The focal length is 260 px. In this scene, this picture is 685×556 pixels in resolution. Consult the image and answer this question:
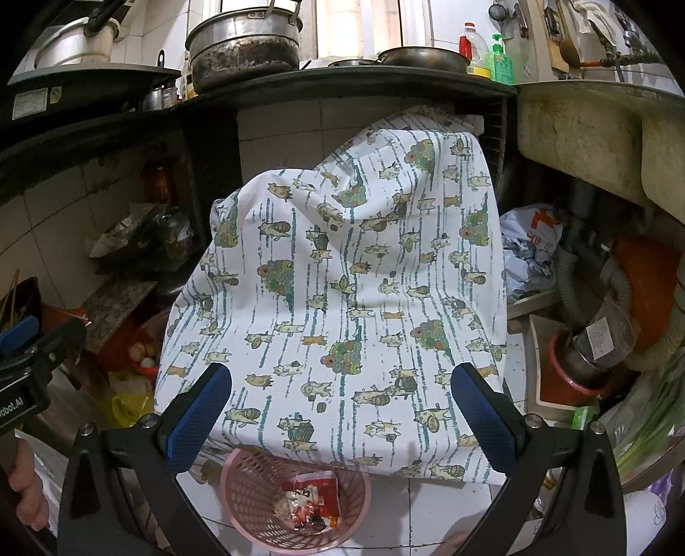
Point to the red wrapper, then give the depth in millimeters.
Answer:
(313, 498), 423 millimeters

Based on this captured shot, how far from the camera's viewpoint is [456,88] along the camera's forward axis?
0.411 meters

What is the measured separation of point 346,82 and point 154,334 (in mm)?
768

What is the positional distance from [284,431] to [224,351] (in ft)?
0.632

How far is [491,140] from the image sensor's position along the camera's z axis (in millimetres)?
471

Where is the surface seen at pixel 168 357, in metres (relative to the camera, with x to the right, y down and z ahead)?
(-0.315, 0.127, 0.389)

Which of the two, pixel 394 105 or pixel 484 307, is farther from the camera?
pixel 394 105

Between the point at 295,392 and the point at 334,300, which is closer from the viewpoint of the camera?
the point at 295,392

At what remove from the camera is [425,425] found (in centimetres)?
29.8

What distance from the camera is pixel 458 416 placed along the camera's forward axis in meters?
0.301

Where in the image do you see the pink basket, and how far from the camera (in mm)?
[253, 505], 354 mm

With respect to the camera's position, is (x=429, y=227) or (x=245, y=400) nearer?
(x=245, y=400)

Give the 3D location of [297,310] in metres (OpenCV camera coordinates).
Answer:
(-0.086, 0.044, 0.499)

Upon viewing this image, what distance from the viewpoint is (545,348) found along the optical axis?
491 mm

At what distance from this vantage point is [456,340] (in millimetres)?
424

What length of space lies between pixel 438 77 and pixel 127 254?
0.841m

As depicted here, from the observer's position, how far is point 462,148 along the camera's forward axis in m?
0.437

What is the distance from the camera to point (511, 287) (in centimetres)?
57.1

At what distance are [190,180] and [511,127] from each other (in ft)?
2.626

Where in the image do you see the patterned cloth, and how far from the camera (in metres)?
(343, 300), 0.504 metres
